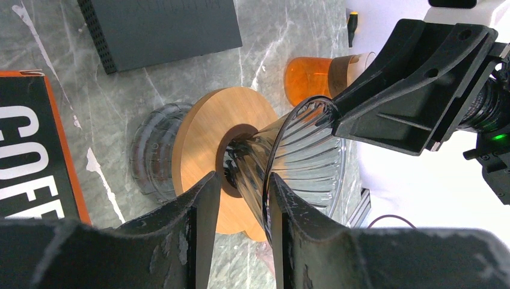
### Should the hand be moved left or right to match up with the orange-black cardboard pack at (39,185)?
Pretty sure it's left.

